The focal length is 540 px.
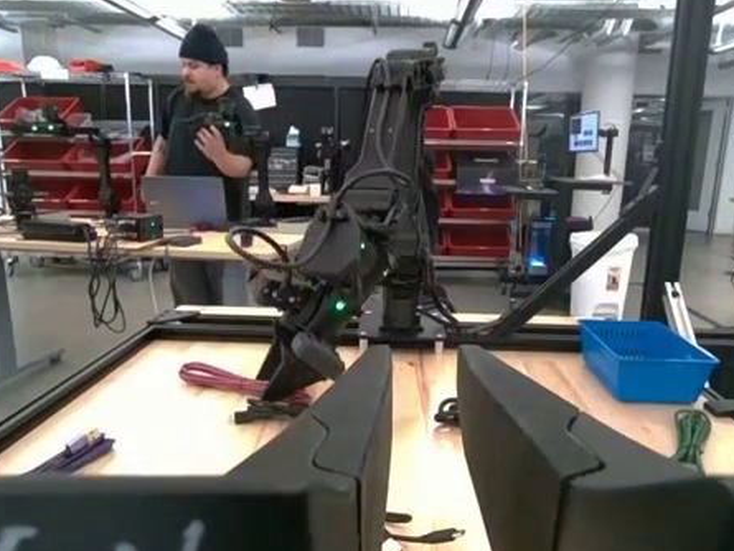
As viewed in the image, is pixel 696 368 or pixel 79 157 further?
pixel 79 157

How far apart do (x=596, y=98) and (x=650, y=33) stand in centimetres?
71.6

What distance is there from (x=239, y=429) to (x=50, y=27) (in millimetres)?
5837

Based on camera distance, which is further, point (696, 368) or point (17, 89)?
point (17, 89)

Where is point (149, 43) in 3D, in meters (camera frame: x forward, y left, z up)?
(5.059, 2.049, 2.182)

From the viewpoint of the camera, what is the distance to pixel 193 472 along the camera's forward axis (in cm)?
46.0

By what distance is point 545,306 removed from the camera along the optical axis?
29.63 inches

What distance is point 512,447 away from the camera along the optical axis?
0.244 ft

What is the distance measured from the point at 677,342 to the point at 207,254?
5.102ft

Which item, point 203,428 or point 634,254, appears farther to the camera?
point 634,254

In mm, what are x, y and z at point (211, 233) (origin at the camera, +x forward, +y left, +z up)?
(2237, 644, 174)

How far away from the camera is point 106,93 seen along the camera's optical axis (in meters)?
4.454

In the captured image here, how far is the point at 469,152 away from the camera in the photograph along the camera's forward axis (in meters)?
4.098

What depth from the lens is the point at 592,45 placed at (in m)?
4.546

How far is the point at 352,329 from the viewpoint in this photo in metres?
0.795

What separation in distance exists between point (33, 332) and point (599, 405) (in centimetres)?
345.8

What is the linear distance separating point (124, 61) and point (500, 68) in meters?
3.484

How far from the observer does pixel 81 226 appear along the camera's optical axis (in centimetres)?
203.5

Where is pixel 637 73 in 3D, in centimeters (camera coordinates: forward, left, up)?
(448.7, -230.9, 172.4)

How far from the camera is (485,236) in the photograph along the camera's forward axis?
423.6cm

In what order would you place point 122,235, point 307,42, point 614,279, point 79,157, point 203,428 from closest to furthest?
point 203,428, point 122,235, point 614,279, point 79,157, point 307,42

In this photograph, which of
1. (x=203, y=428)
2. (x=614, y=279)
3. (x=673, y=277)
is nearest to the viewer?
(x=203, y=428)

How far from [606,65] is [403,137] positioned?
4631mm
